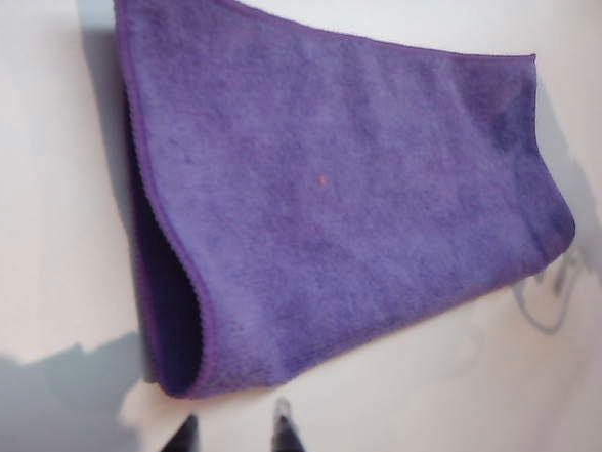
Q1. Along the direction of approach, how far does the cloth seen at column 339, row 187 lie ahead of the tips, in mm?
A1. 145 mm.

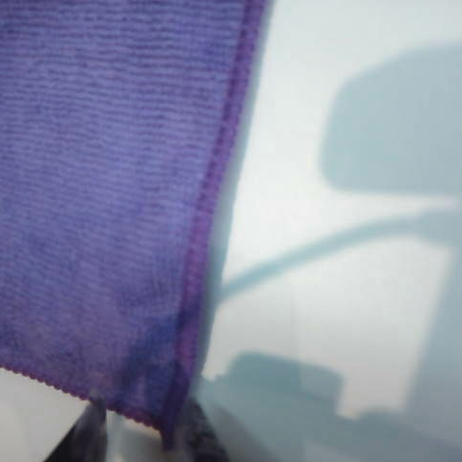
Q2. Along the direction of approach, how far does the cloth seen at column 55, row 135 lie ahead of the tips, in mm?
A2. 60 mm.

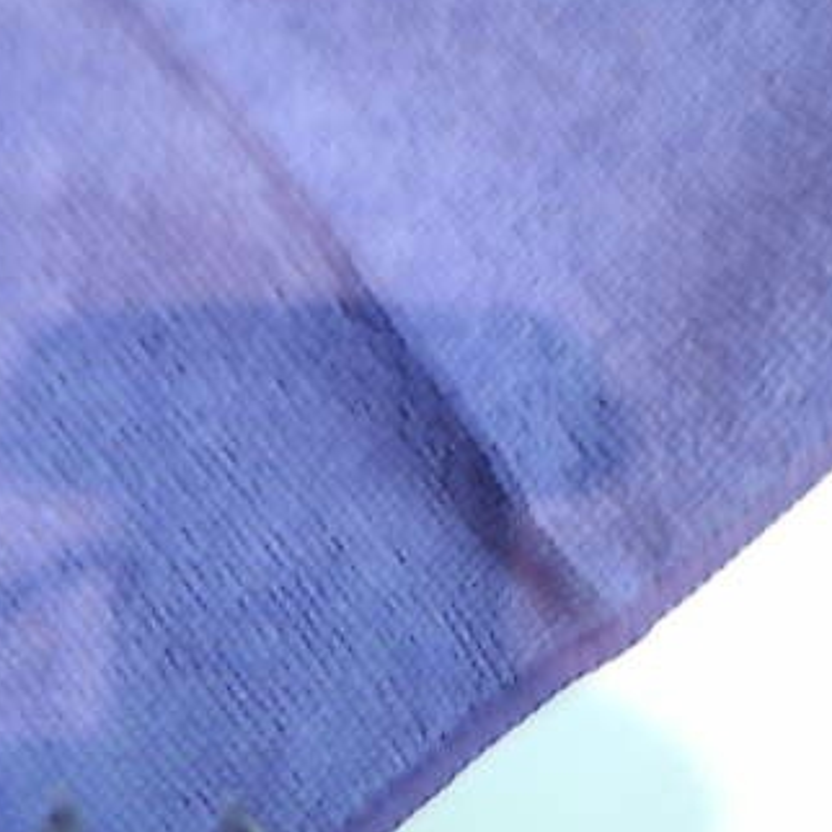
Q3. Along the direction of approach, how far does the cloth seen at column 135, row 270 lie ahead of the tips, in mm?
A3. 89 mm.

